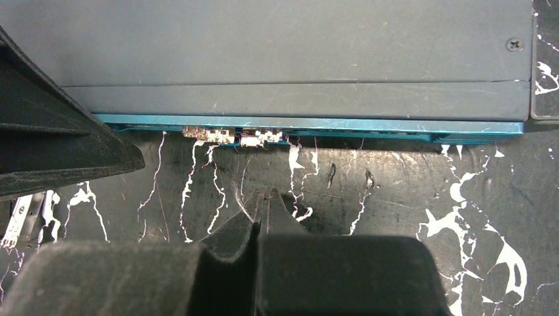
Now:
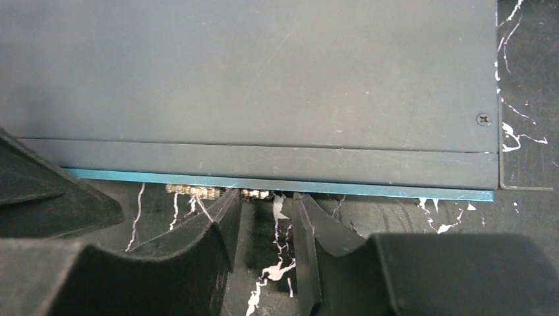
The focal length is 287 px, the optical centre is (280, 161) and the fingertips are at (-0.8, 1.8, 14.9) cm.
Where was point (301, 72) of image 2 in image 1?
[317, 8]
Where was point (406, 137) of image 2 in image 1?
[426, 68]
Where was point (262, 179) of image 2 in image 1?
[276, 117]
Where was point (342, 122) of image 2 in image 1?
[358, 56]
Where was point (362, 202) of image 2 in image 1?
[380, 151]
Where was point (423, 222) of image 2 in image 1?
[445, 170]
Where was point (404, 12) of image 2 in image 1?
out of view
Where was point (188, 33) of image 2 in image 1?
out of view
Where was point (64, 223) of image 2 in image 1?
[92, 159]
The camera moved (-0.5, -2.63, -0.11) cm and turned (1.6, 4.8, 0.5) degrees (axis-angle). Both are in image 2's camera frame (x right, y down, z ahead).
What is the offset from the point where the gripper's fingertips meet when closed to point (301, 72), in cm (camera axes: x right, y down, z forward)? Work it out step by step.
Match in image 1: (317, 8)
Lens distortion: small
Corrected for the turn = (317, 8) rotated by (-1.6, -4.8, -0.5) degrees = (291, 19)
Parallax in y = 19 - 72 = -53 px
Pixels from centre = 19 - 161 = -142 px
Depth = (focal length · move down - pixels from centre · move ahead) / parallax = (287 · (-2.63) - (-142) · (-0.11)) / (-53) = (-754.81 - 15.62) / (-53) = -770.43 / (-53) = 14.5 cm
Right of the camera = (x - centre x) · depth / focal length = (301 - 280) · 14.5 / 287 = 1.1 cm
Down from the camera = (y - centre y) · depth / focal length = (72 - 161) · 14.5 / 287 = -4.5 cm
Offset = (right, down, depth) - fingertips = (1.1, -4.5, 14.5) - (-0.8, 1.8, 14.9) = (1.9, -6.3, -0.4) cm
Would the fingertips close on that exact spot? no
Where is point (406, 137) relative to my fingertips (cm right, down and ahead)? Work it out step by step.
Match in image 1: (426, 68)
Lens distortion: small
Corrected for the turn = (426, 68) rotated by (-1.6, -4.8, -0.5) degrees = (395, 79)
Parallax in y = 79 - 137 = -58 px
Pixels from centre = 79 - 161 = -82 px
Depth = (focal length · move down - pixels from centre · move ahead) / parallax = (287 · (-2.63) - (-82) · (-0.11)) / (-58) = (-754.81 - 9.02) / (-58) = -763.83 / (-58) = 13.2 cm
Right of the camera = (x - centre x) · depth / focal length = (406 - 280) · 13.2 / 287 = 5.8 cm
Down from the camera = (y - centre y) · depth / focal length = (137 - 161) · 13.2 / 287 = -1.1 cm
Offset = (right, down, depth) - fingertips = (5.8, -1.1, 13.2) - (-0.8, 1.8, 14.9) = (6.6, -2.9, -1.7) cm
Would the fingertips close on that exact spot? no
